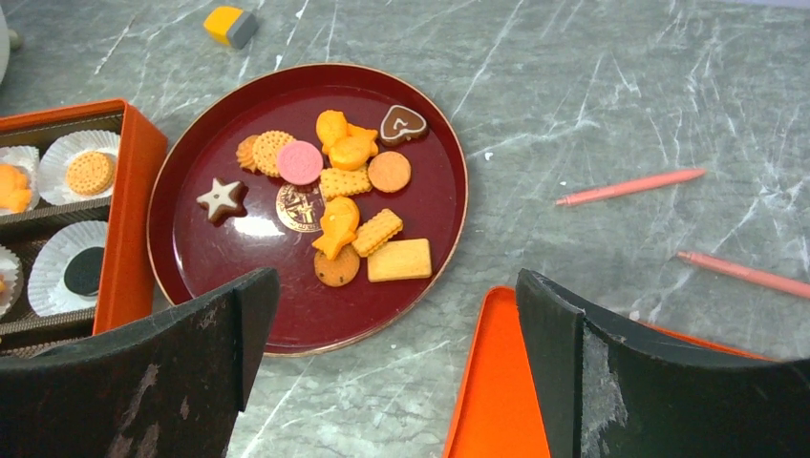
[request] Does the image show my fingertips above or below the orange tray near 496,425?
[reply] above
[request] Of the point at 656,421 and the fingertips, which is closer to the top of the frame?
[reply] the fingertips
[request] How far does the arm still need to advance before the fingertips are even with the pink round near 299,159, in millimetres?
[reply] 229 mm
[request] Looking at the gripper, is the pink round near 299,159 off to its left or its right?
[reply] left
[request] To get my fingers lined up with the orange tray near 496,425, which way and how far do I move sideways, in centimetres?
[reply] right 7.0 cm
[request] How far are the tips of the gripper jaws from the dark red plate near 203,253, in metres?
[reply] 0.311 m
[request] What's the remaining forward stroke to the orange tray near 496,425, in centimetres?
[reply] 0.7 cm
